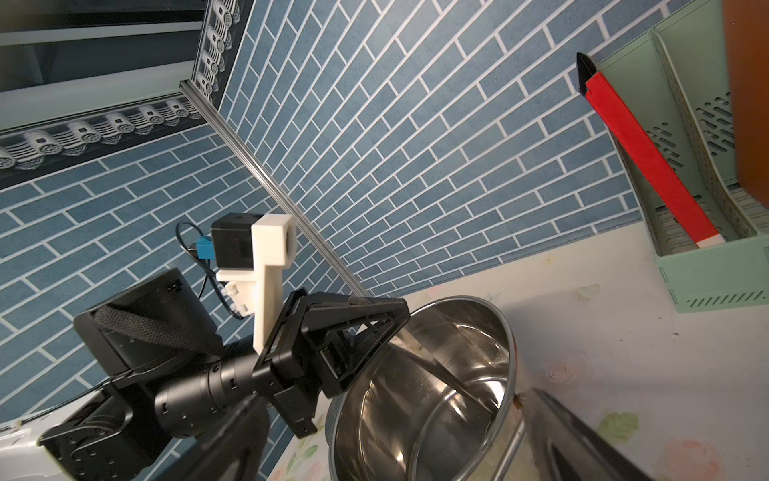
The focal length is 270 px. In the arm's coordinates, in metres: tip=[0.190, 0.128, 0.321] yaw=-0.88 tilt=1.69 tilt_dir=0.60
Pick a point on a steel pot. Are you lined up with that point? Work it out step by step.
Steel pot: at (404, 429)
Spot straight below the gripper: below the picture
Error right in the picture ≈ -0.173 m
Error up in the picture ≈ 0.260 m
Picture right, in the arm's axes = (cos(yaw), sin(yaw)) = (cos(-0.88), sin(-0.88)) = (0.637, -0.771)
Picture up, in the arm's axes = (-sin(yaw), cos(yaw)) = (0.771, 0.637)
Move = error right · picture right + error up · picture up = -0.173 · (0.637, -0.771) + 0.260 · (0.771, 0.637) = (0.090, 0.299) m
Goal = tip + move = (0.190, 0.128) + (0.090, 0.299) = (0.280, 0.427) m
Length of the move = √(0.090² + 0.299²) = 0.312 m
Lined up (within 0.02 m)? 0.312 ≥ 0.02, so no
